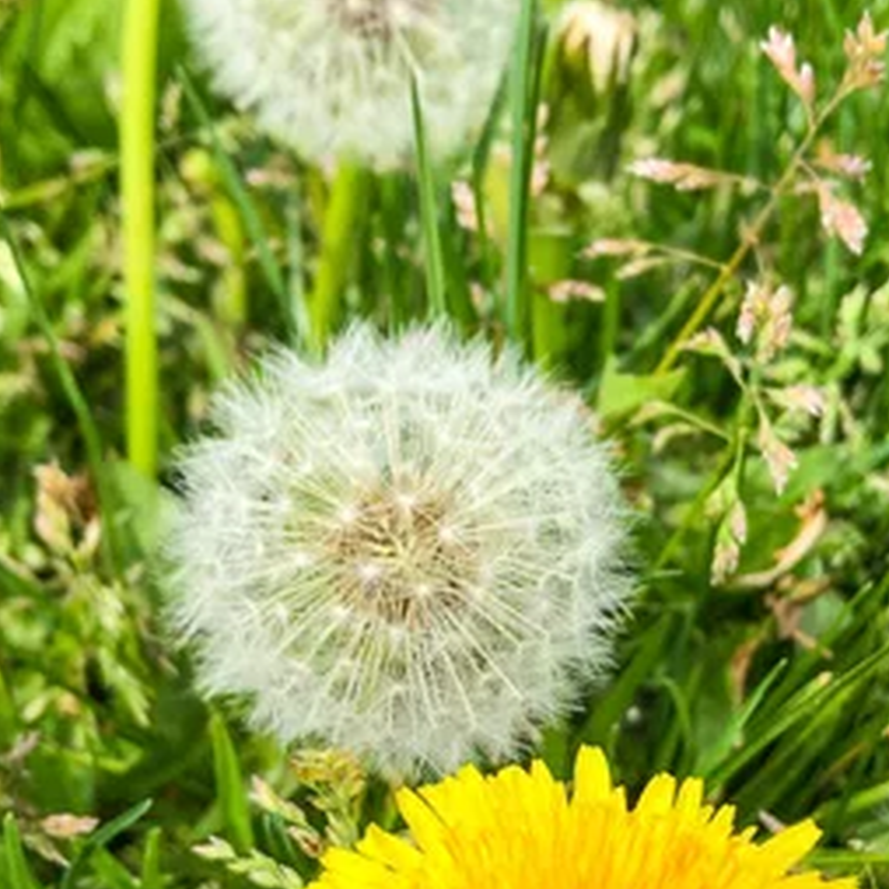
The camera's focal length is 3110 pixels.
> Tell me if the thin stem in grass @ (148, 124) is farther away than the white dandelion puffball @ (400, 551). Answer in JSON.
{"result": true}
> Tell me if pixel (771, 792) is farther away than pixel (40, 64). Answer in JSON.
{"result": false}
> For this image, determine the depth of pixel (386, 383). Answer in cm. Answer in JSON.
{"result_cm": 29.8}
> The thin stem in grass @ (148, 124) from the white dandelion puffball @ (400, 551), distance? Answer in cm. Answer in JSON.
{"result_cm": 7.5}
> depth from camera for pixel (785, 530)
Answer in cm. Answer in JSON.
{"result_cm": 34.0}
